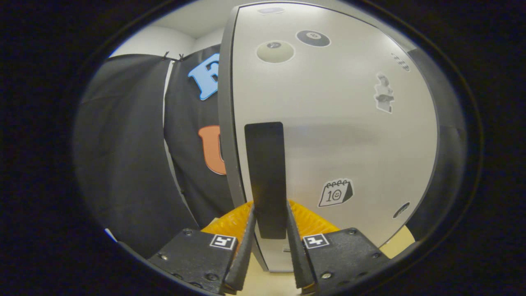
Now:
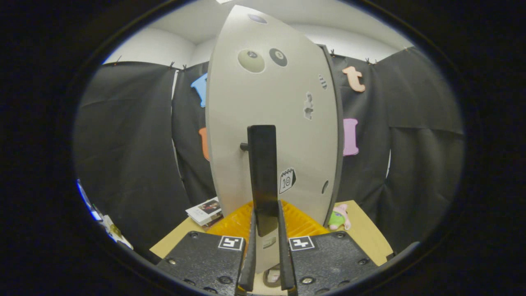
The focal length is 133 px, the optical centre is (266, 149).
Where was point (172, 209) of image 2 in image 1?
[176, 229]
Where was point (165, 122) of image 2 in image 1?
[157, 121]
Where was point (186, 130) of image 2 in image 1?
[182, 131]
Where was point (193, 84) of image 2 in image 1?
[190, 74]
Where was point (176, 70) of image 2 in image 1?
[171, 60]
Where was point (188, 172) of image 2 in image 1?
[188, 184]
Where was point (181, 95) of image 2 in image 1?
[176, 88]
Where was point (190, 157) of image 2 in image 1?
[189, 166]
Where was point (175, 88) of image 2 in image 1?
[169, 81]
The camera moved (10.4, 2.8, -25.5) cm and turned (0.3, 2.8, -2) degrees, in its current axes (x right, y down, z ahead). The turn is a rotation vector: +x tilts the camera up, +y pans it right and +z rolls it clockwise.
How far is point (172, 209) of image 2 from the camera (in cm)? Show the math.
Same point in image 1: (176, 229)
Lens distortion: too large to triangulate
Depth ~ 80.3 cm
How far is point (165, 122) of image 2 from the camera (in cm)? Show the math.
Same point in image 1: (157, 121)
Lens distortion: too large to triangulate
Depth ~ 84.0 cm
